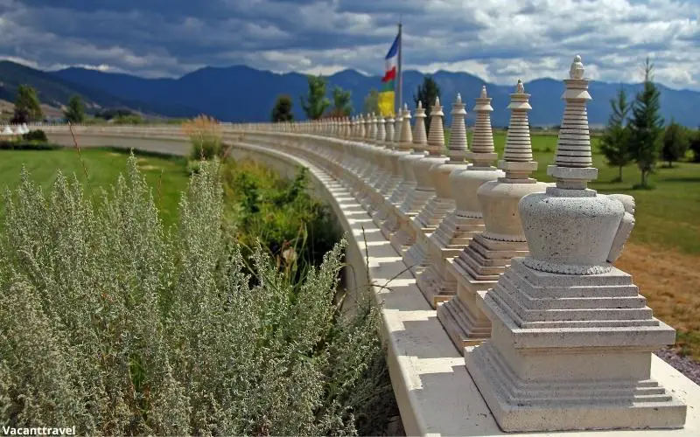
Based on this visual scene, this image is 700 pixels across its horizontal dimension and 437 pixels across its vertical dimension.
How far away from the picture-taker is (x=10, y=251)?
13.9ft

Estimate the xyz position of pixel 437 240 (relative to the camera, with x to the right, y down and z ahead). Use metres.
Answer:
(0.58, 0.15, 4.23)

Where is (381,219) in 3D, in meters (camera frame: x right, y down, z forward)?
(0.34, 0.01, 7.05)

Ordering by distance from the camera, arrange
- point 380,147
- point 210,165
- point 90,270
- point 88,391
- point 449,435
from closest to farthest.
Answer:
point 449,435, point 88,391, point 90,270, point 210,165, point 380,147

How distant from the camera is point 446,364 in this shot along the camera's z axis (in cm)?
321

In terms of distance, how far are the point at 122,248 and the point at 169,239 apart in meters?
0.48

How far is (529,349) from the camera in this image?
2.54 metres

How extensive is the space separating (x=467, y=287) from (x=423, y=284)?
1.01m

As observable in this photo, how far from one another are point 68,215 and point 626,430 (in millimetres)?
3343

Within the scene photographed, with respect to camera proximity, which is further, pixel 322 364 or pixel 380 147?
pixel 380 147

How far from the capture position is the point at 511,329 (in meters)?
2.56

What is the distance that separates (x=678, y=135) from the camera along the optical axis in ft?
158

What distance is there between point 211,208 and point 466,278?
2545mm

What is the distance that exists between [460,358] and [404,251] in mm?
2160

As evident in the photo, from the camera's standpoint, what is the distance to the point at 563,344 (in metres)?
2.54

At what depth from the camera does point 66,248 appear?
12.0ft

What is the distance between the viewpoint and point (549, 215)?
2.63m

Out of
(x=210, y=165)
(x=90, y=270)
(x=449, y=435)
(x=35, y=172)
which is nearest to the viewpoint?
(x=449, y=435)

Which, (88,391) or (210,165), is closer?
(88,391)

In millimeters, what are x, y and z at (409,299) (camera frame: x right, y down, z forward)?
(403, 545, 4312)

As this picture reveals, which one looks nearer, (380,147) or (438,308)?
(438,308)

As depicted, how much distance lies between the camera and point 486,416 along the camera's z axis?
105 inches

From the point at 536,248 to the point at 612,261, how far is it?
403 millimetres
